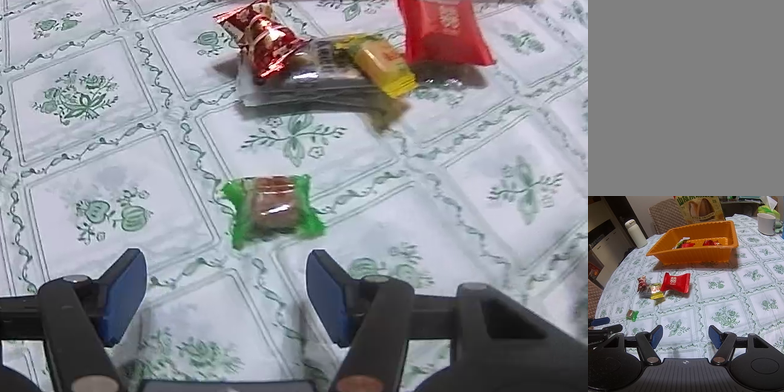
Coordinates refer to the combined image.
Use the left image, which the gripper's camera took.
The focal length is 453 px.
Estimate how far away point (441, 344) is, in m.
0.16
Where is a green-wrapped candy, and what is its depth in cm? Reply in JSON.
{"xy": [273, 209], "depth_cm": 19.8}
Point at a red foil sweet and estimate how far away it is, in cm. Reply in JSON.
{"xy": [261, 38], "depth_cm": 23.4}
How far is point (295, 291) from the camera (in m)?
0.19
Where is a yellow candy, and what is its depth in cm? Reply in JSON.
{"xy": [384, 65], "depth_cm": 22.2}
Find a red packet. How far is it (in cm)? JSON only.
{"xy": [441, 29], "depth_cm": 23.3}
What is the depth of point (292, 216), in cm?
19.8
